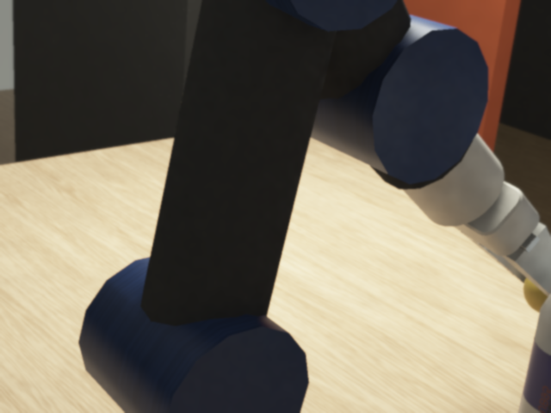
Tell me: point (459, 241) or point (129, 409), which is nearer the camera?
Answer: Point (129, 409)
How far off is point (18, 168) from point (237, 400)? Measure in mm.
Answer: About 836 mm
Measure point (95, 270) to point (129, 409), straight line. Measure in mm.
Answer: About 474 mm
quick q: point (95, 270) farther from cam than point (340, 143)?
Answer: Yes
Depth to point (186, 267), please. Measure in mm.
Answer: About 547 mm
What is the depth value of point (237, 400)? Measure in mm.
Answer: About 558 mm
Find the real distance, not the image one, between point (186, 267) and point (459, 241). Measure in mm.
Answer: About 710 mm
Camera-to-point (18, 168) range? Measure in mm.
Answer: About 1307 mm
